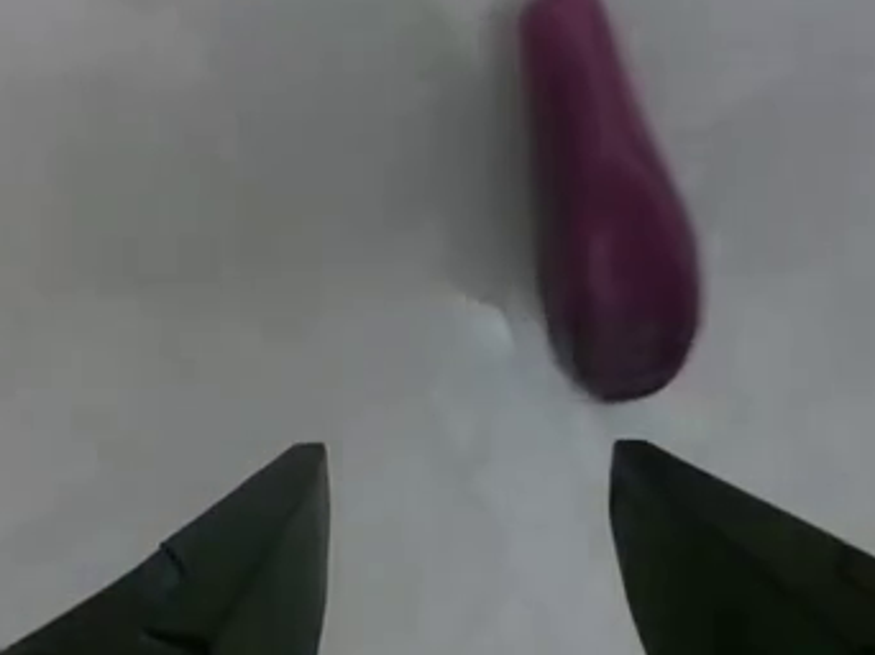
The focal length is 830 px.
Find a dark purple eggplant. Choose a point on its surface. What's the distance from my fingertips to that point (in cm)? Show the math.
Where the fingertips would meet: pixel (467, 475), depth ≈ 10.9 cm
Dark purple eggplant: pixel (607, 185), depth ≈ 12.0 cm
Forward = object depth - fingertip depth = 12.0 - 10.9 = 1.1 cm
Right of the fingertips ≈ 2.1 cm
Down from the fingertips ≈ -4.0 cm
Straight-line distance = √(forward² + right² + down²) = √(1.1² + 2.1² + (-4.0)²) = 4.6 cm
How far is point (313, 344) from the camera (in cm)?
13.9
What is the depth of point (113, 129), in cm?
12.2
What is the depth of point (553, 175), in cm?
12.5
